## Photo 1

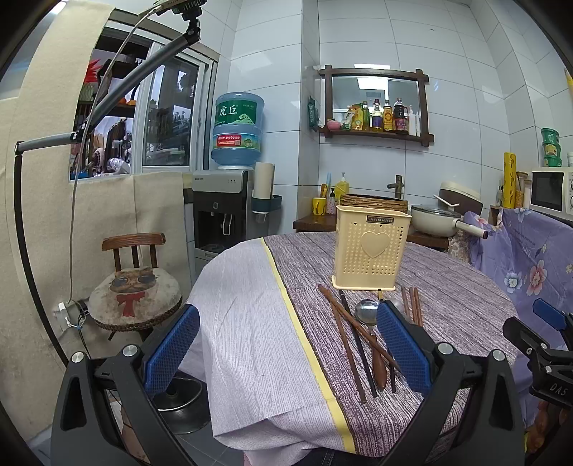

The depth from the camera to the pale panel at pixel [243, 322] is 302 mm.
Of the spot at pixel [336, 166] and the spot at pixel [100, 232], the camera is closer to the spot at pixel [100, 232].
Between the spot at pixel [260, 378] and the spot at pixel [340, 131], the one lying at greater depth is the spot at pixel [340, 131].
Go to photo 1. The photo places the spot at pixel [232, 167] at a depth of 1021 mm.
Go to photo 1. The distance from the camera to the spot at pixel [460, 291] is 380 mm.
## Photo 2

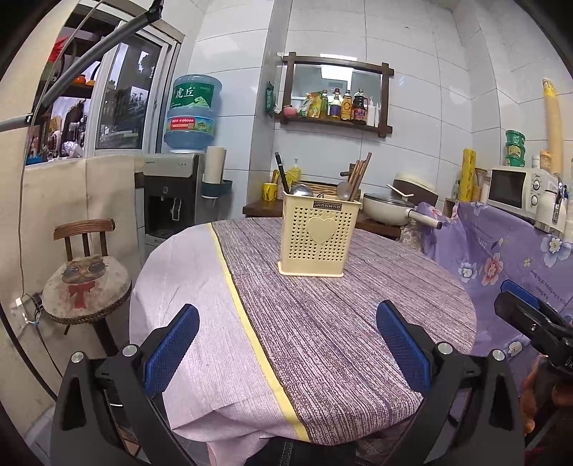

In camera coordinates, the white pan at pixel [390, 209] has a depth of 949 mm.
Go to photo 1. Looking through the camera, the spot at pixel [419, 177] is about 1210 mm away.
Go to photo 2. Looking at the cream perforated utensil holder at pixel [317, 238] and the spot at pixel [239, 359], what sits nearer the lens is the spot at pixel [239, 359].
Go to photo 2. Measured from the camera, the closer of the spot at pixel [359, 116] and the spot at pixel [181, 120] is the spot at pixel [181, 120].
